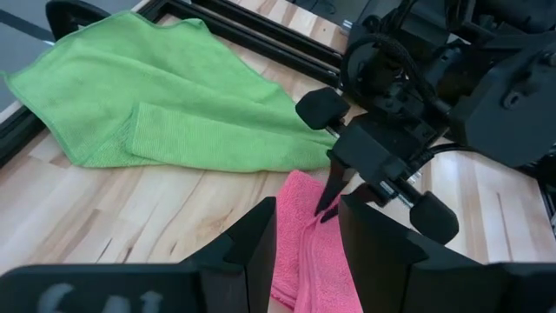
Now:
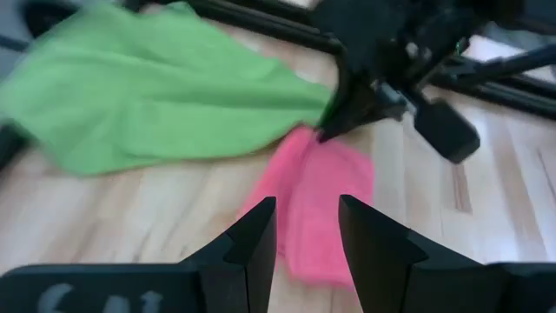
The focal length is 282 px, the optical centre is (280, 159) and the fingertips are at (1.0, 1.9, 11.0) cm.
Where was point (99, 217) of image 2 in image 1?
[97, 208]
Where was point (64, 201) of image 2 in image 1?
[66, 189]
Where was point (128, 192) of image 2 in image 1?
[126, 188]
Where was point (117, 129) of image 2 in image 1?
[123, 129]
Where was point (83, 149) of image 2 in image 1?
[89, 144]
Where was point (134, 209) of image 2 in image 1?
[130, 204]
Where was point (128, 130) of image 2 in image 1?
[133, 132]
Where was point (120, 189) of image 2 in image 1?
[119, 185]
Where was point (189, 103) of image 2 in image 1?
[193, 114]
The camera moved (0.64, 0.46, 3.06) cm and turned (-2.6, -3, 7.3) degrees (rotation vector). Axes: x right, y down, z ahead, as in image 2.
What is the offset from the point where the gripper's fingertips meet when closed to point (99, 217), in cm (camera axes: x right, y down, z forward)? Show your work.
Same point in image 1: (97, 208)
Lens distortion: small
Corrected for the turn = (97, 208) rotated by (2.6, 3, -7.3) degrees = (125, 215)
Parallax in x = 125 - 99 = 26 px
Pixels from centre = 125 - 280 = -155 px
Depth = (focal length * move right - pixels from centre * move ahead) / parallax = (282 * 0.64 - (-155) * 3.06) / 26 = (180.48 - (-474.3)) / 26 = 654.78 / 26 = 25.2 cm
Right of the camera: about -16.4 cm
Down from the camera: about 5.3 cm
From the fingertips = (right, down, depth) - fingertips = (-16.4, 5.3, 25.2) - (1.0, 1.9, 11.0) = (-17.4, 3.4, 14.2) cm
Is that point where the fingertips would close? no
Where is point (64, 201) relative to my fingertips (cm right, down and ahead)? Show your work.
Same point in image 1: (66, 189)
Lens distortion: small
Corrected for the turn = (66, 189) rotated by (2.6, 3, -7.3) degrees = (94, 200)
Parallax in x = 94 - 64 = 30 px
Pixels from centre = 94 - 280 = -186 px
Depth = (focal length * move right - pixels from centre * move ahead) / parallax = (282 * 0.64 - (-186) * 3.06) / 30 = (180.48 - (-569.16)) / 30 = 749.64 / 30 = 25.0 cm
Right of the camera: about -19.4 cm
Down from the camera: about 3.7 cm
From the fingertips = (right, down, depth) - fingertips = (-19.4, 3.7, 25.0) - (1.0, 1.9, 11.0) = (-20.4, 1.8, 14.0) cm
Is that point where the fingertips would close? no
